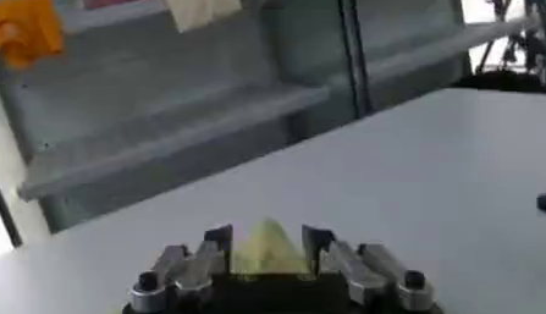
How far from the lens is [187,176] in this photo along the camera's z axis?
1.44 metres

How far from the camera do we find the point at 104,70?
4.203ft

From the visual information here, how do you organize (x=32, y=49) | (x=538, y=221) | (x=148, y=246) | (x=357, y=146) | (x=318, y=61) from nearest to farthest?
(x=538, y=221) → (x=148, y=246) → (x=357, y=146) → (x=32, y=49) → (x=318, y=61)

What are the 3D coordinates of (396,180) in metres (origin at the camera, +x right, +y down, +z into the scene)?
(0.129, 0.024, 0.437)

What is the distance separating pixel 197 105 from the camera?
4.528 feet

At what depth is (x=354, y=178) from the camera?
1.512 feet

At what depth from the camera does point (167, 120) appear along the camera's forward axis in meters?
1.26

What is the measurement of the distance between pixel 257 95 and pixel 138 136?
410mm

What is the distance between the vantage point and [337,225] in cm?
37.7

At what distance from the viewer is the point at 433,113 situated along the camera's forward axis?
0.62 metres

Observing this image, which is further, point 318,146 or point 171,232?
point 318,146

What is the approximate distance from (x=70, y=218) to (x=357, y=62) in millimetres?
1037

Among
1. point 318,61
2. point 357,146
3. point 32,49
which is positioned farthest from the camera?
point 318,61

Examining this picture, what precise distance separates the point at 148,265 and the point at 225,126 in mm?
763

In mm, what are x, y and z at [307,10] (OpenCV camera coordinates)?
(105, -458, 1249)

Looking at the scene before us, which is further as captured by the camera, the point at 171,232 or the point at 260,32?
the point at 260,32

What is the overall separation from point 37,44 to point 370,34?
1117 mm

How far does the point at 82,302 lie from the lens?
13.44 inches

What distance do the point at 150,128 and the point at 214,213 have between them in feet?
2.71

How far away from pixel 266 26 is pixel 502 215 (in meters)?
1.27

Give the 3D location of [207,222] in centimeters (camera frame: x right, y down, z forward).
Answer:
(-7.2, 7.0, 43.3)

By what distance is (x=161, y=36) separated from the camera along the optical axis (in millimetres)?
1336

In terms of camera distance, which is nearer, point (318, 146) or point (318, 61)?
point (318, 146)
